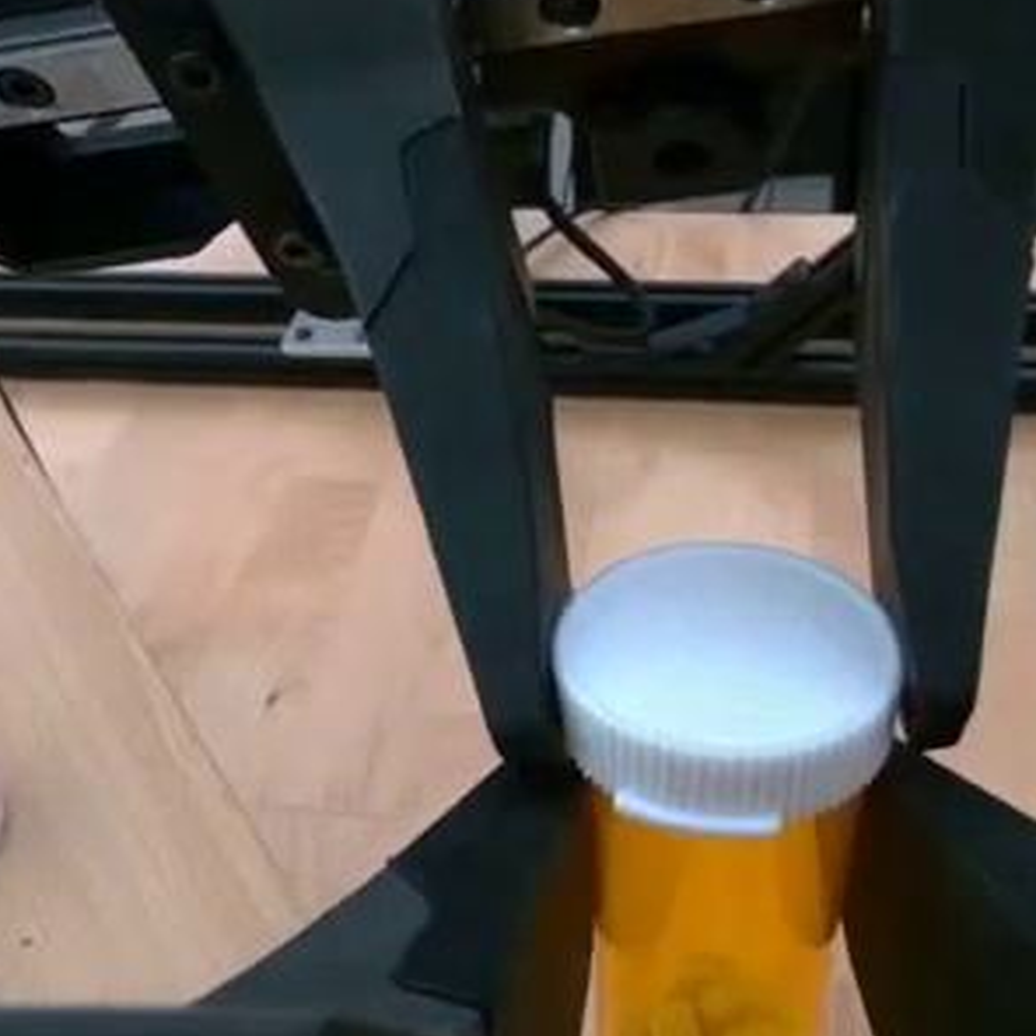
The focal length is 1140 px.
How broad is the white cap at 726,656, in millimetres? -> ~26 mm
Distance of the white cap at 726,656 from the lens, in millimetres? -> ~88 mm
